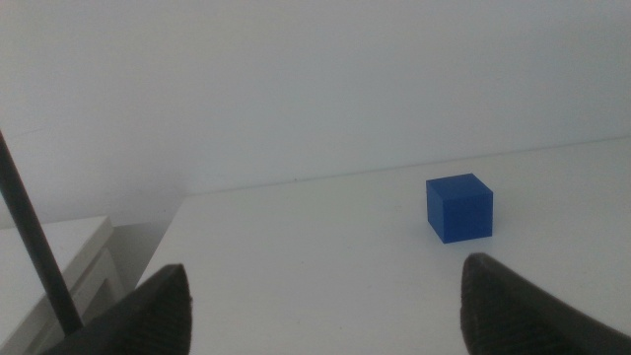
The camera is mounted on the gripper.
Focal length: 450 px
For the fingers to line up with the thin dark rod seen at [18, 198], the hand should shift 0.25 m to the left.
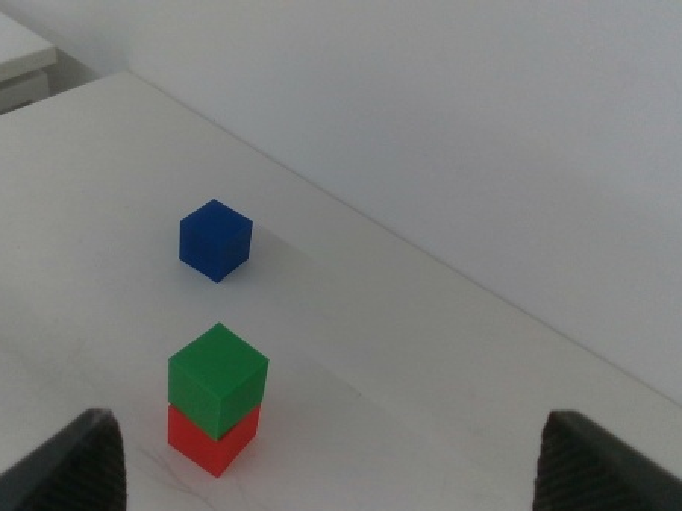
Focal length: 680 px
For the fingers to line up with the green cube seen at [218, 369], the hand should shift 0.06 m to the left.
